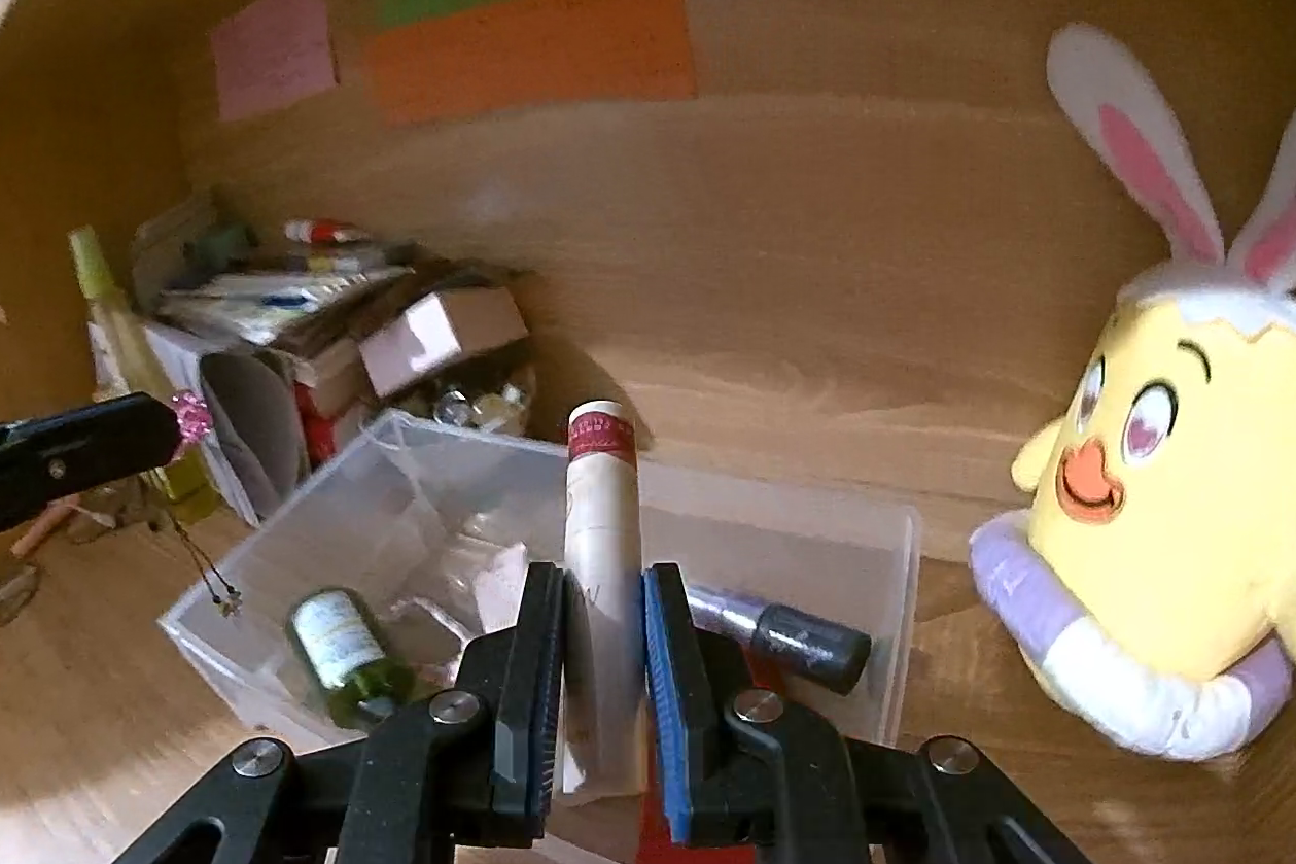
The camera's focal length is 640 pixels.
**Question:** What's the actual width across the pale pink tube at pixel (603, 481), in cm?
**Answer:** approximately 1.3 centimetres

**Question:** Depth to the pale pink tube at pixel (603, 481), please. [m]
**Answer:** approximately 0.130 metres

